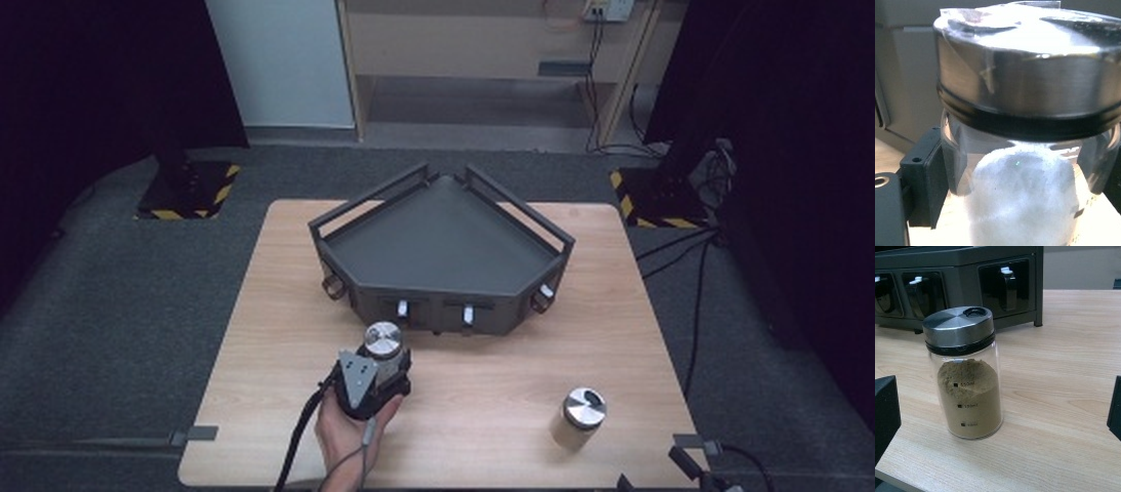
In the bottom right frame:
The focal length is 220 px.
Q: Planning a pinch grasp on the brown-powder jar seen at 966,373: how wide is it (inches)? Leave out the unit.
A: 2.0
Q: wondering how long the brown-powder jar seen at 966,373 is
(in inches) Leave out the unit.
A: 4.4
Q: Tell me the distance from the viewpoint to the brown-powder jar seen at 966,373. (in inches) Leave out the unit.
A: 6.5
